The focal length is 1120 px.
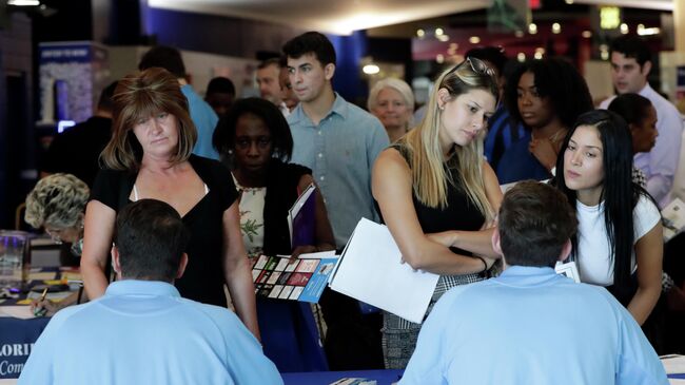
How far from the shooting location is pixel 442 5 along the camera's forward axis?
18891 millimetres

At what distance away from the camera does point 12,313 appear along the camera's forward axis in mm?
4371

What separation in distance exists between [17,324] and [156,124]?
142 cm

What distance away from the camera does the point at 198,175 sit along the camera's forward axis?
3.28 m

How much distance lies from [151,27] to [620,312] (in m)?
11.1

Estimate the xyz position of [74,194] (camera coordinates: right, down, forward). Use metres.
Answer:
(-1.08, 0.01, 4.52)

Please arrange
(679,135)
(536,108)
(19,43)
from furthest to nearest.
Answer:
(19,43)
(679,135)
(536,108)

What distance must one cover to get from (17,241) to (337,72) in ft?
48.5

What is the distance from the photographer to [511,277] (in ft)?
7.75

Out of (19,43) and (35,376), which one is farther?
(19,43)

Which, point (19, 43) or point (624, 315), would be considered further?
point (19, 43)

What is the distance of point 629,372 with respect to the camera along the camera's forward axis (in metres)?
2.37

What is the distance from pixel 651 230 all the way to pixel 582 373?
4.05 ft

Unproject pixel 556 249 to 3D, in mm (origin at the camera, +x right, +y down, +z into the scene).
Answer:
(458, 121, 2395)

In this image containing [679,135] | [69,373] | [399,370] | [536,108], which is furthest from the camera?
[679,135]

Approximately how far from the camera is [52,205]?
4.48 m

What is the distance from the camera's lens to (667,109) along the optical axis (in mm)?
6016

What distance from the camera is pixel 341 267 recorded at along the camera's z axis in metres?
3.39

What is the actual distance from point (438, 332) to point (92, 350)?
0.71 m

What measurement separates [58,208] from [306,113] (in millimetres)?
1099

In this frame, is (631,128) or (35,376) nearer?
(35,376)

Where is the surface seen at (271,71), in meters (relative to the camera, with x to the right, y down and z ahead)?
(-0.46, -0.78, 7.25)

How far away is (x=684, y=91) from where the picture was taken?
37.0 ft
